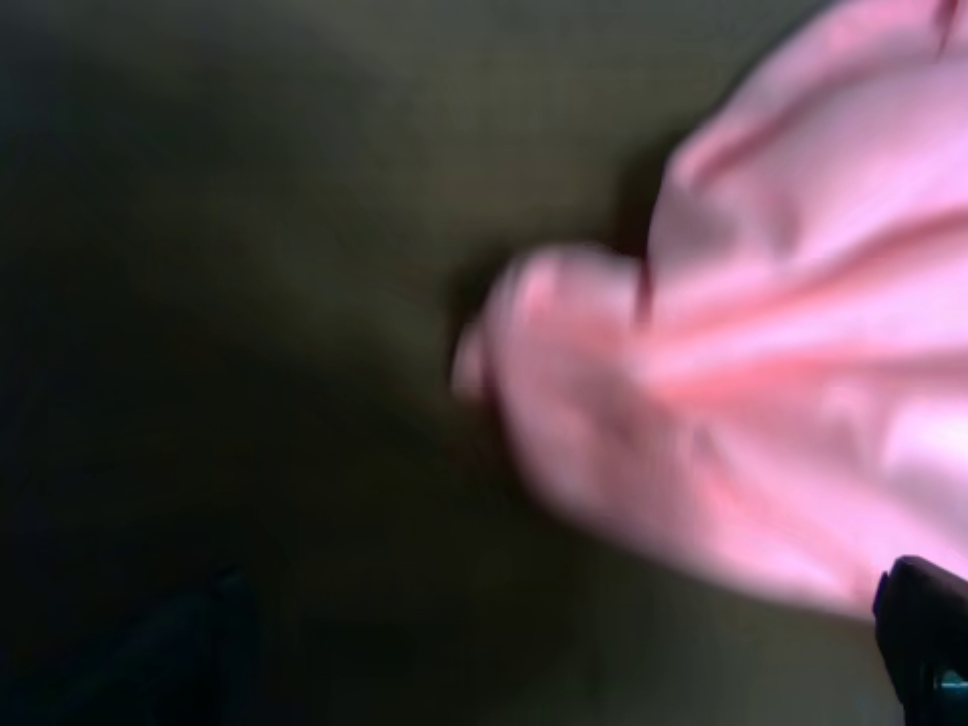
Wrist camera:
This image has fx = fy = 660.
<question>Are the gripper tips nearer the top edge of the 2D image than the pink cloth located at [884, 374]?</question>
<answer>no</answer>
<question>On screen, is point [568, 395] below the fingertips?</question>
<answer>no</answer>
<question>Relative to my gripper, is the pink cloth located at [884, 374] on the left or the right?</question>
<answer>right</answer>
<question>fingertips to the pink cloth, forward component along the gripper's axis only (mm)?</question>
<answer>around 88 mm</answer>
